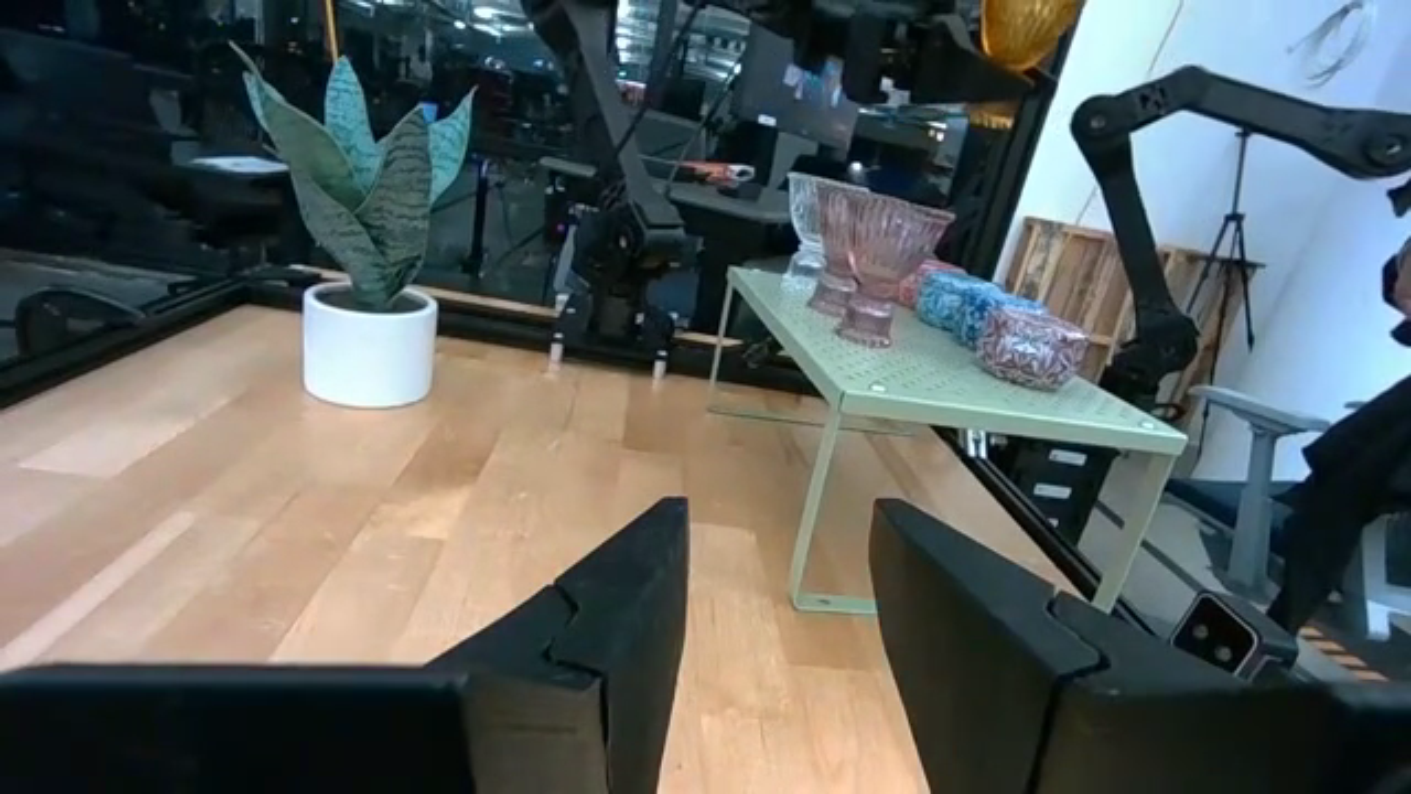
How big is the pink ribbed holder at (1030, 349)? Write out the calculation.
True size ≈ 5.9 cm
Edges: (982, 335), (1080, 363)
Apparent size = √((1080 − 982)² + (363 − 335)²) = 102 px
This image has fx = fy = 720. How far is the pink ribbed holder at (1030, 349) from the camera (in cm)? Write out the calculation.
Distance = focal length × true size / apparent size = 720 × 5.9 / 102 = 41.6 cm
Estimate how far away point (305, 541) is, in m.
0.380
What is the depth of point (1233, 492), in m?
1.644
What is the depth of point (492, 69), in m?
3.076
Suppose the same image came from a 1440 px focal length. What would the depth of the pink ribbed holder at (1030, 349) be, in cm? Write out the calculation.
Distance = focal length × true size / apparent size = 1440 × 5.9 / 102 = 83.3 cm
